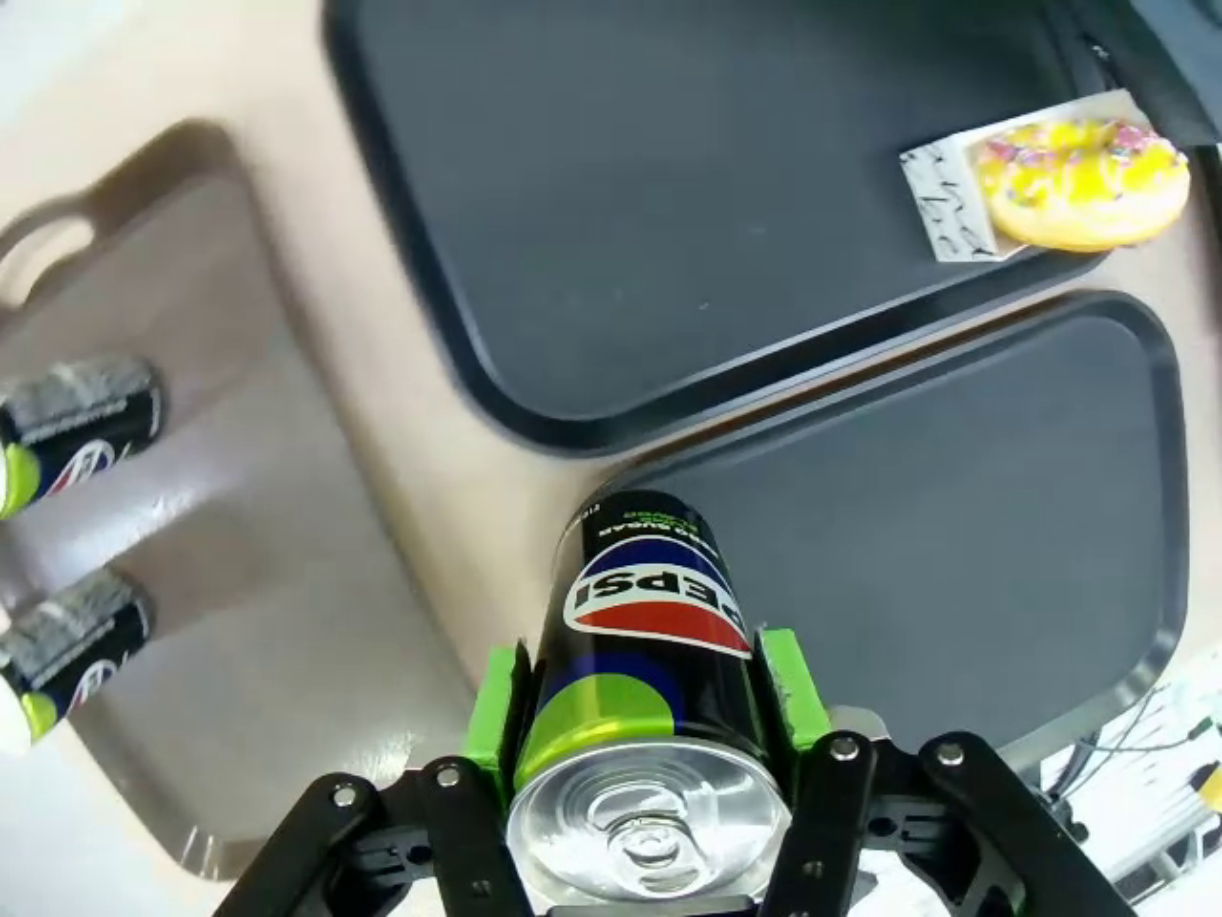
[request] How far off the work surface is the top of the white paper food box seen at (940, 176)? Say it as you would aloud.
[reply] five centimetres
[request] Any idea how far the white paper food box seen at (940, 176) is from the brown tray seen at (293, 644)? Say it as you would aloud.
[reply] thirty-seven centimetres
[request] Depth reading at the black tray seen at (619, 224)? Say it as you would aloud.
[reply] twenty-seven centimetres
